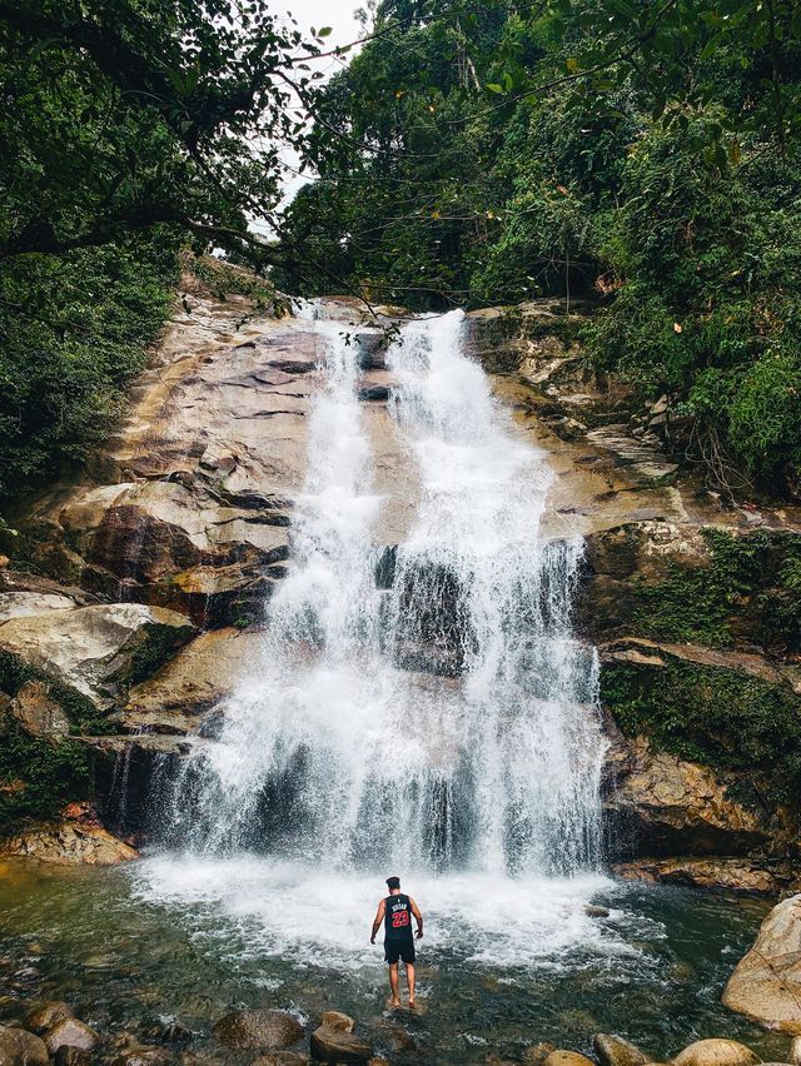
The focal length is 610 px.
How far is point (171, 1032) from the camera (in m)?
5.64
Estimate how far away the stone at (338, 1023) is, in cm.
585.9
